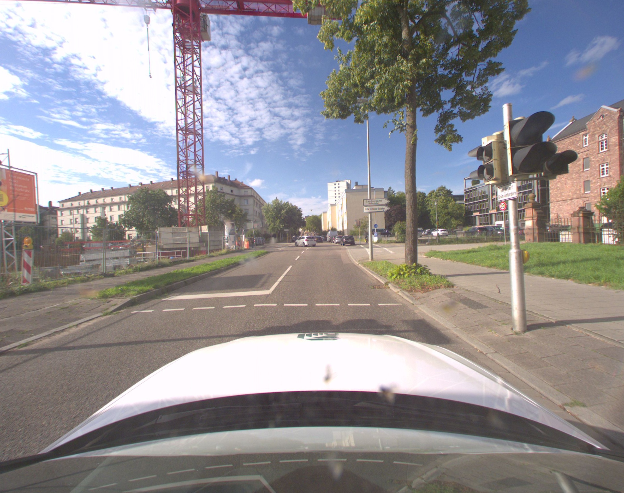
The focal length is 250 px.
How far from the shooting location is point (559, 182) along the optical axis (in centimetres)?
4674

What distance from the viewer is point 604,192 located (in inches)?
1543

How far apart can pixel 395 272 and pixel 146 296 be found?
730 centimetres

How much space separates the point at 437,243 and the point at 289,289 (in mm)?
24121

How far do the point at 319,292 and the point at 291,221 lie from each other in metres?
57.9

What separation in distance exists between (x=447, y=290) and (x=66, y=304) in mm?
9177

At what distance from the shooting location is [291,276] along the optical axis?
990 cm

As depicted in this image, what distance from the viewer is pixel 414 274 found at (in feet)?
24.9

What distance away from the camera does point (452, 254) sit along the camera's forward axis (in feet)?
45.5

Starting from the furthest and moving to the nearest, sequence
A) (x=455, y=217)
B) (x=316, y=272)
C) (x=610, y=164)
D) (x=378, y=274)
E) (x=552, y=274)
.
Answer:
(x=455, y=217), (x=610, y=164), (x=316, y=272), (x=378, y=274), (x=552, y=274)

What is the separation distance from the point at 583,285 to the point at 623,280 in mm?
645

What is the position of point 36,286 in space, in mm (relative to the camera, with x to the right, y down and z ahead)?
(-8414, 1196, 7880)

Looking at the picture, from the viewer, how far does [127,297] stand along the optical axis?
6.95 meters

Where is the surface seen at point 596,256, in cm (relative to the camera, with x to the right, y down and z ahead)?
(889, 32, 783)

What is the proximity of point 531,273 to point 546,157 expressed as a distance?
5374 millimetres

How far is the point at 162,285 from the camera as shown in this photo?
8.22 m

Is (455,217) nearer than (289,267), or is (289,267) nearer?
(289,267)

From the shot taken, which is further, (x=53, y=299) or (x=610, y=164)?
(x=610, y=164)

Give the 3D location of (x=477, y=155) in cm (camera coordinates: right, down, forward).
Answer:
(254, -138, 378)

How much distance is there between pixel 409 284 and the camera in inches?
266

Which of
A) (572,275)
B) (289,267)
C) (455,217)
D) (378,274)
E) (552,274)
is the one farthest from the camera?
(455,217)

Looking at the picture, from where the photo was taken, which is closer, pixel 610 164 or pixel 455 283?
pixel 455 283

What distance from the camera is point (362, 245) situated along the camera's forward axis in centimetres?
3226
